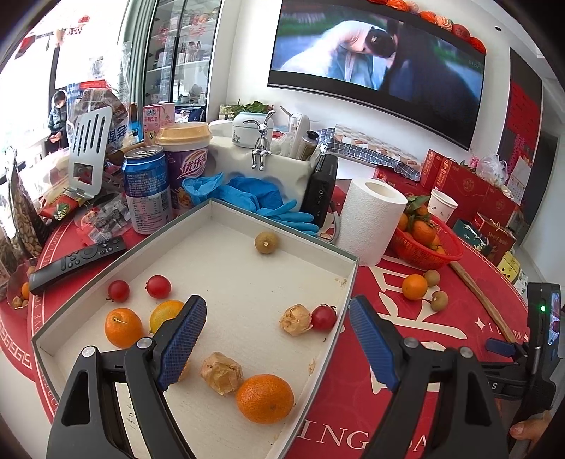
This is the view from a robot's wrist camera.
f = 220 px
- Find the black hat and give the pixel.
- No black hat in view.
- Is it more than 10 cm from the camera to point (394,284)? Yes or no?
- Yes.
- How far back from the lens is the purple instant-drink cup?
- Approx. 25.9 cm.
